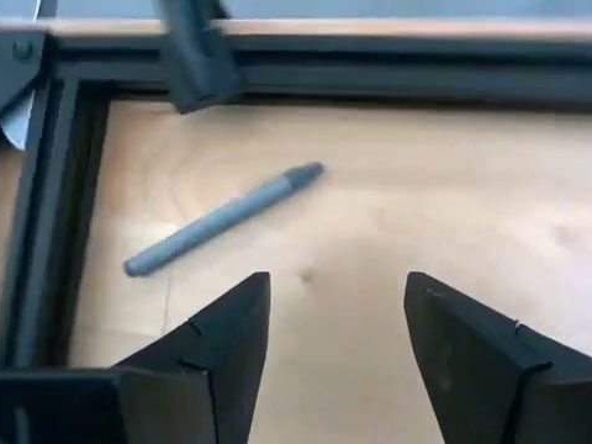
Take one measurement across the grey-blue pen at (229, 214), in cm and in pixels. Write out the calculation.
Actual span: about 9.0 cm
Opposite edges: (126, 272), (321, 164)
Span in the image = sqrt((321 - 126)^2 + (272 - 164)^2) = 223 px
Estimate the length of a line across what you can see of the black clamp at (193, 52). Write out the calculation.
Actual span: about 2.4 cm
Opposite edges: (162, 58), (229, 46)
Span in the image = sqrt((229 - 162)^2 + (58 - 46)^2) = 68 px
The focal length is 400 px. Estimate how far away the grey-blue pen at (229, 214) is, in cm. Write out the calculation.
Distance = focal length * actual span / span in the image = 400 * 9.0 / 223 = 16.1 cm
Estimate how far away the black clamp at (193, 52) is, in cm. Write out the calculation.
Distance = focal length * actual span / span in the image = 400 * 2.4 / 68 = 14.1 cm
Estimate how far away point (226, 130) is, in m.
0.166
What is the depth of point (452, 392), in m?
0.078
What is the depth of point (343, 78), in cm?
14.2
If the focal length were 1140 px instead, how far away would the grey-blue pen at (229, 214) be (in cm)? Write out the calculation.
Distance = focal length * actual span / span in the image = 1140 * 9.0 / 223 = 46.0 cm
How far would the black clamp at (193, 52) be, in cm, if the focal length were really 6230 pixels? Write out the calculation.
Distance = focal length * actual span / span in the image = 6230 * 2.4 / 68 = 219.9 cm
